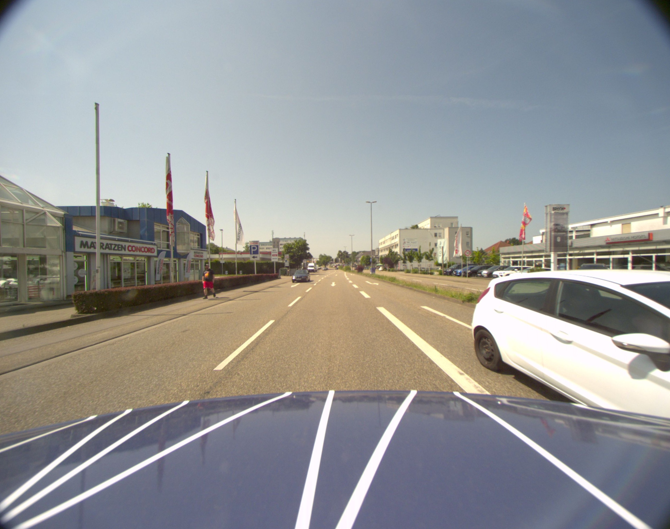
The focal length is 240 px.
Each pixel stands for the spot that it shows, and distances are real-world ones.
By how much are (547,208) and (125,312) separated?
2747 cm

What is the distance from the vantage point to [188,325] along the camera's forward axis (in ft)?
24.6

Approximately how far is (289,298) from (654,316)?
39.7ft

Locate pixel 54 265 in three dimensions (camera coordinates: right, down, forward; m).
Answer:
(-15.03, 0.09, 12.81)

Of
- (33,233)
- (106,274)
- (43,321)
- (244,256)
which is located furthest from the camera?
(244,256)

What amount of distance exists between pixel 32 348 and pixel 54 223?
35.3ft

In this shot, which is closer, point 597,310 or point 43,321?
point 597,310

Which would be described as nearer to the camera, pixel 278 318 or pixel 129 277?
pixel 278 318

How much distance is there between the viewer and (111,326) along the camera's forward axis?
7.32m

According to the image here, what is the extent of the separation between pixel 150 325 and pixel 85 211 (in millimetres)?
16835

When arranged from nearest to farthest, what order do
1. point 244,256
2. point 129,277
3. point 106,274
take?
point 106,274
point 129,277
point 244,256

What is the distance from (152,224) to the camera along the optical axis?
65.4ft

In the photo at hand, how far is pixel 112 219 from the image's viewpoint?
59.9 feet

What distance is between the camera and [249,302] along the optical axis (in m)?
12.3

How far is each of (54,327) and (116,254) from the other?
12.4 m

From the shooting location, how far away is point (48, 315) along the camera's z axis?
928 centimetres

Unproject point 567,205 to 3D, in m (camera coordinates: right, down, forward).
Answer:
(18.11, -4.59, 19.31)

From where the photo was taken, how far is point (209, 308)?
10487 millimetres

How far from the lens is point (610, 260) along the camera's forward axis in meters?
23.0

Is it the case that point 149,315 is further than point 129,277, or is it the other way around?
point 129,277

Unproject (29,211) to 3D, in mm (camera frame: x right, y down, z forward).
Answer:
(-14517, -2494, 11370)

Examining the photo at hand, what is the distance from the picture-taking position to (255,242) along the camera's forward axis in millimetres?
24813

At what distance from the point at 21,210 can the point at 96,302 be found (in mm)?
8531
